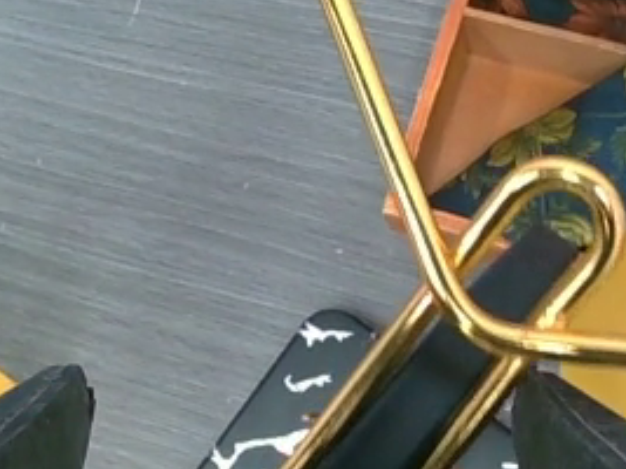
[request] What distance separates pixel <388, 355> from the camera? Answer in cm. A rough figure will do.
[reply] about 13 cm
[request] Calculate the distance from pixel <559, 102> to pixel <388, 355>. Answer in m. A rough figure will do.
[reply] about 0.29 m
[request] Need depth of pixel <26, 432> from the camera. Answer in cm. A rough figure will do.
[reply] about 12 cm
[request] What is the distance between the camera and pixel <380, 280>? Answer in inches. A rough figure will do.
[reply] about 16 in
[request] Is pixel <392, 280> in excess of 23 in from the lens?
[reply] nope
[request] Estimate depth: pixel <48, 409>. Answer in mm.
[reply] about 128 mm
